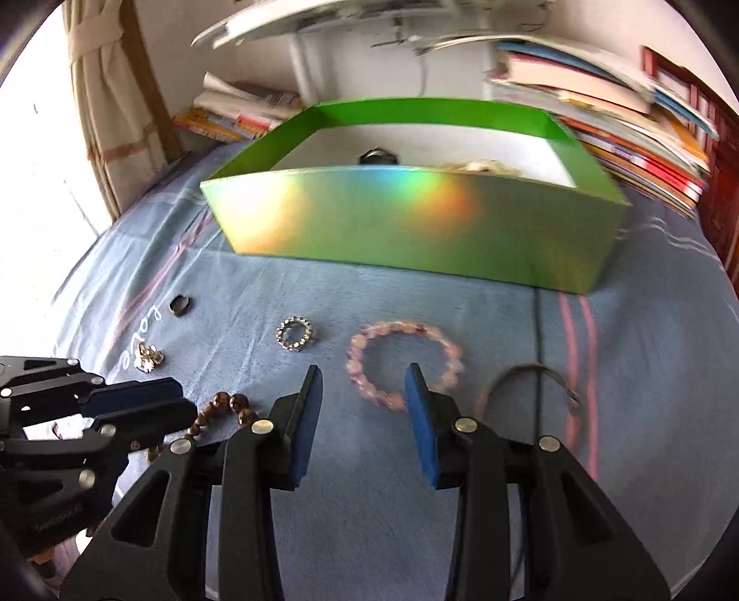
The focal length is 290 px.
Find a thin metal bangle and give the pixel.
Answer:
[531, 393]

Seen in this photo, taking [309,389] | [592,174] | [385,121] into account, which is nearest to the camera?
[309,389]

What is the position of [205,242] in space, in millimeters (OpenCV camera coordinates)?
(-164, -59, 254)

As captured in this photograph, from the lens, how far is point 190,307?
0.648ft

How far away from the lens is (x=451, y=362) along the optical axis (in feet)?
0.449

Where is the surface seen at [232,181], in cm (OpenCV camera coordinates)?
(-8.8, -7.8, 16.1)

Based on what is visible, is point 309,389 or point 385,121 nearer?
point 309,389

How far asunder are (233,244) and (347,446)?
0.182 m

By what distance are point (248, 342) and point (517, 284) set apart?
174 mm

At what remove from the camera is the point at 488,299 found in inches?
6.30

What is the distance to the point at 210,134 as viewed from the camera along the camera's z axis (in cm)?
47.6

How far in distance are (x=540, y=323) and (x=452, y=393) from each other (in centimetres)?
6.9

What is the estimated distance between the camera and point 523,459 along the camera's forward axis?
0.209 ft

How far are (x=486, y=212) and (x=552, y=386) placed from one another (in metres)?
0.097

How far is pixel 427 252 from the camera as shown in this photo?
0.166m

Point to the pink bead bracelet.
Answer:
[404, 363]

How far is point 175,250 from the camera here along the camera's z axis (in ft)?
0.848

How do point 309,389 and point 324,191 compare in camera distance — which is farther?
point 324,191

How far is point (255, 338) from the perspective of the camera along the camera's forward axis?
0.169 meters
